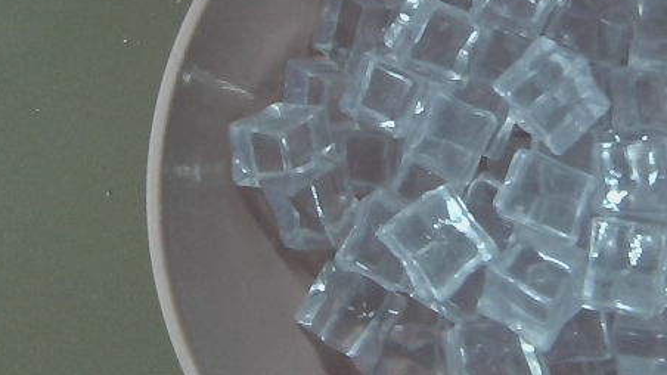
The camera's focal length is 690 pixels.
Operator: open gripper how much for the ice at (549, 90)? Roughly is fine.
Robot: Something like 0.03 m.
